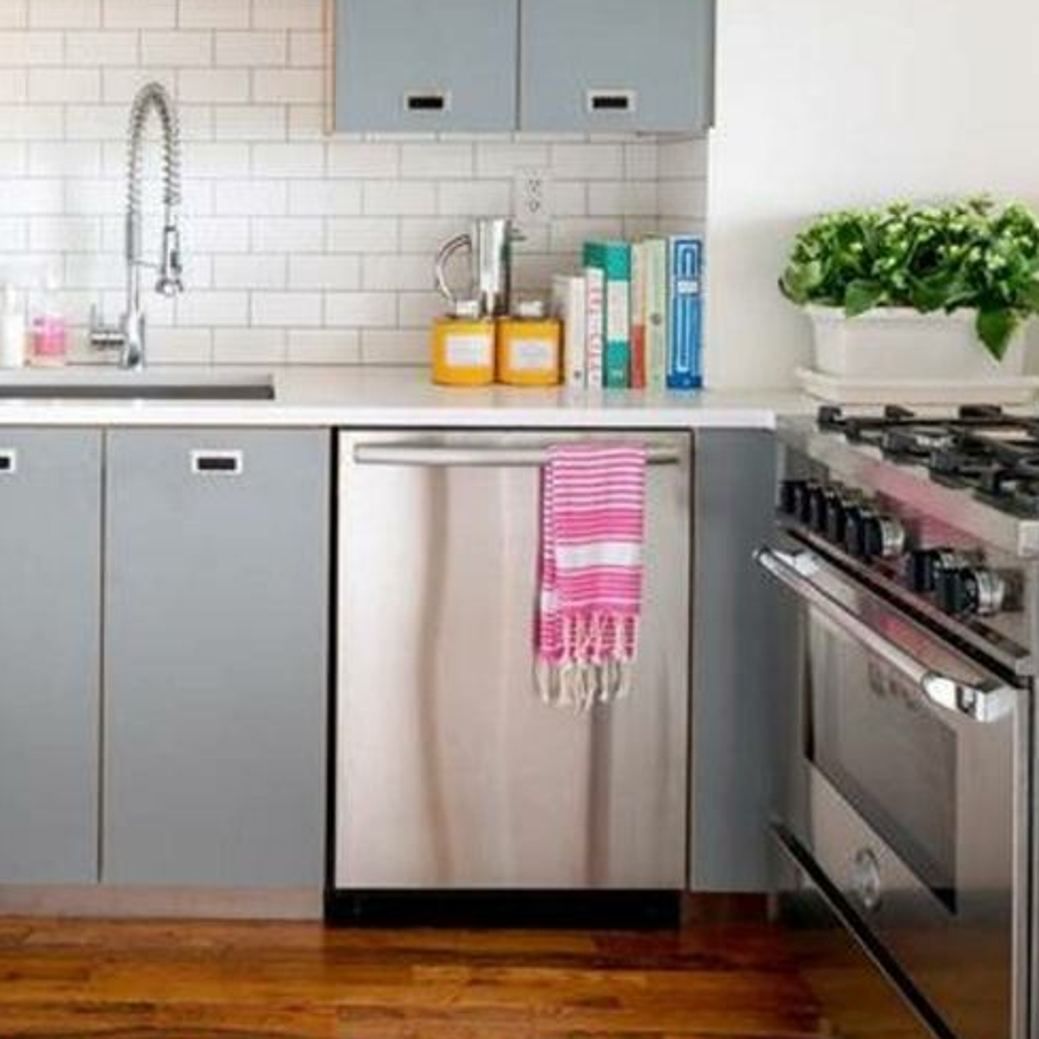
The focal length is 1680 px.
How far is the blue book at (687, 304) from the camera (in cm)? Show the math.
Opposite edges: (685, 235), (684, 393)
Real span ≈ 31.4 cm
Apparent span = √((685 - 684)² + (393 - 235)²) = 158 px
Depth = focal length · real span / apparent span = 1680 · 31.4 / 158 = 333.9 cm
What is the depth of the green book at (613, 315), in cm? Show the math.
Opposite edges: (615, 239), (615, 391)
Real span ≈ 30.8 cm
Apparent span = 391 - 239 = 152 px
Depth = focal length · real span / apparent span = 1680 · 30.8 / 152 = 340.4 cm
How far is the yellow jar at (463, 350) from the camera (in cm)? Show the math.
Opposite edges: (461, 312), (461, 389)
Real span ≈ 15.5 cm
Apparent span = 389 - 312 = 77 px
Depth = focal length · real span / apparent span = 1680 · 15.5 / 77 = 338.2 cm
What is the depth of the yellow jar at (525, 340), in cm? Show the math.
Opposite edges: (523, 302), (523, 389)
Real span ≈ 17.6 cm
Apparent span = 389 - 302 = 87 px
Depth = focal length · real span / apparent span = 1680 · 17.6 / 87 = 339.9 cm
